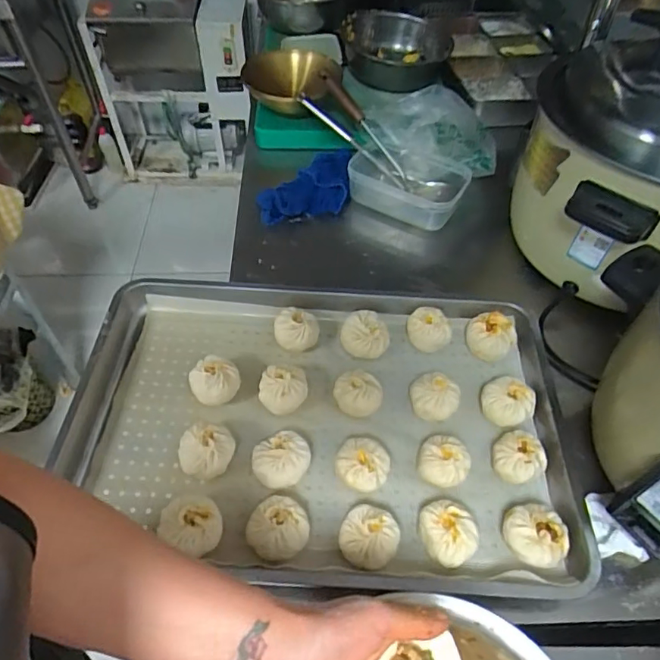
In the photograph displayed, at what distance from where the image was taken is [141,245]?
2.136 meters

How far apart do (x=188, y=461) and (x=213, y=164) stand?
6.283ft

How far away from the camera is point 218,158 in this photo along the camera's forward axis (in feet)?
7.278

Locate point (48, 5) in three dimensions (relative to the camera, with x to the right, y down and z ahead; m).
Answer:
(-1.071, -1.236, 1.955)

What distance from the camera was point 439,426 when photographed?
644 mm

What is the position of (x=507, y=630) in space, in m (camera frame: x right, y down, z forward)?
(0.151, 0.257, 0.437)

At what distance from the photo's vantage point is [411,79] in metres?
1.059

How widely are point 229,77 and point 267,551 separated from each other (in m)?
1.840

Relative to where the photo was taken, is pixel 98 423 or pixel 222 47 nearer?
pixel 98 423

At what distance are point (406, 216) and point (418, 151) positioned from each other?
0.429 feet

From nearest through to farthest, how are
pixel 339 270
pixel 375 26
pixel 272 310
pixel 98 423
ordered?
1. pixel 98 423
2. pixel 272 310
3. pixel 339 270
4. pixel 375 26

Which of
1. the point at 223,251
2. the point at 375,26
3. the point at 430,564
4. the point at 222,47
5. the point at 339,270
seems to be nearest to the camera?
the point at 430,564

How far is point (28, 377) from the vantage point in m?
1.373

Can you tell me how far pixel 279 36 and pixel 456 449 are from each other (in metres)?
1.178

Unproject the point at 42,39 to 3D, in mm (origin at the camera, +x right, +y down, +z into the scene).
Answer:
(-1178, -1190, 2099)

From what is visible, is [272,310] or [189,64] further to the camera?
[189,64]

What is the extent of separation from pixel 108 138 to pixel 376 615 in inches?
90.34

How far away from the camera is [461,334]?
746mm

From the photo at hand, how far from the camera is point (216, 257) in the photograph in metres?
2.087

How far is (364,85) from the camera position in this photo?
1090 millimetres

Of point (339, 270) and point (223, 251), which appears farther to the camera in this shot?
point (223, 251)

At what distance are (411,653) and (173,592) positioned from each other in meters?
0.180

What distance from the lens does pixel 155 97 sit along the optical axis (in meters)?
1.965
